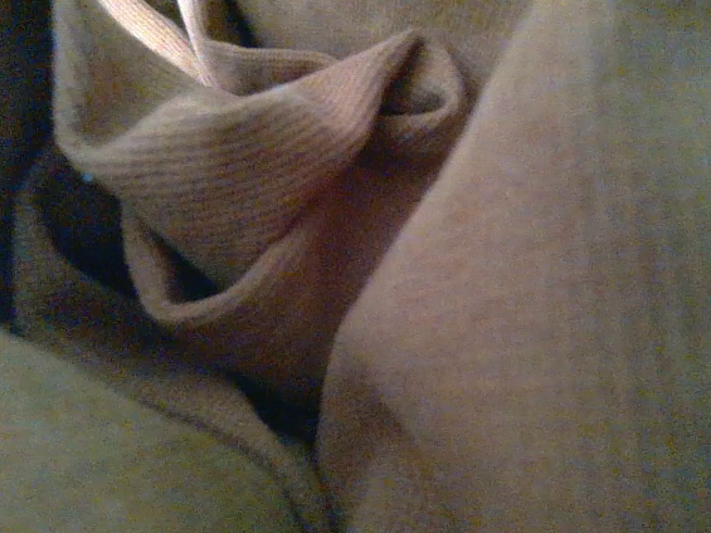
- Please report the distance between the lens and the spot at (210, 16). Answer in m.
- approximately 0.128m
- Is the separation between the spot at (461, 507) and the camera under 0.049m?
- no
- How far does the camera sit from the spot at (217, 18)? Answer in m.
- approximately 0.129m
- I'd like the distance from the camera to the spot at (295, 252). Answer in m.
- approximately 0.087m
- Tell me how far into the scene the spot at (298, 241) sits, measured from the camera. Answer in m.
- approximately 0.087m
